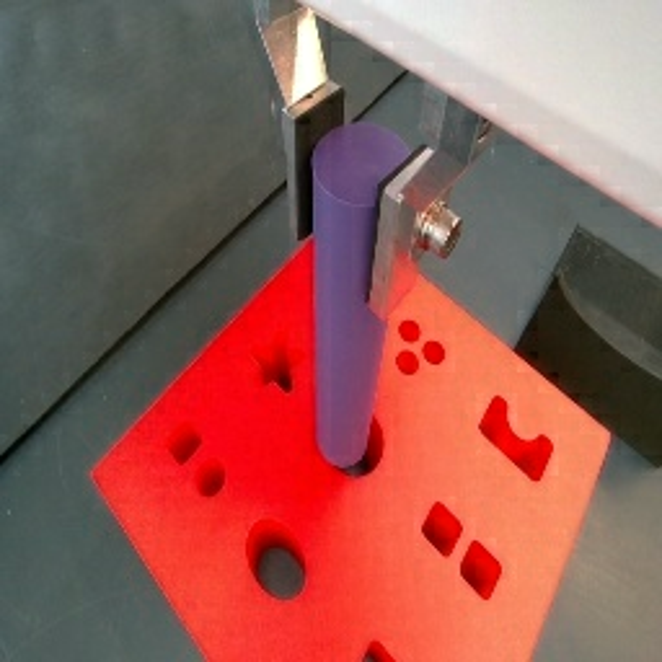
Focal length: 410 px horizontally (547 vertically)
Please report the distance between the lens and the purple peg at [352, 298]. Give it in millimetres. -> 146 mm
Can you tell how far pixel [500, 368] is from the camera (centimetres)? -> 27 cm
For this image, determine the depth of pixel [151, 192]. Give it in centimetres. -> 35 cm
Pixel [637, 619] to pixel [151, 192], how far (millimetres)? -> 426 mm
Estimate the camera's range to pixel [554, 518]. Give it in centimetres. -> 23 cm
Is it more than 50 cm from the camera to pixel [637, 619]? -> No
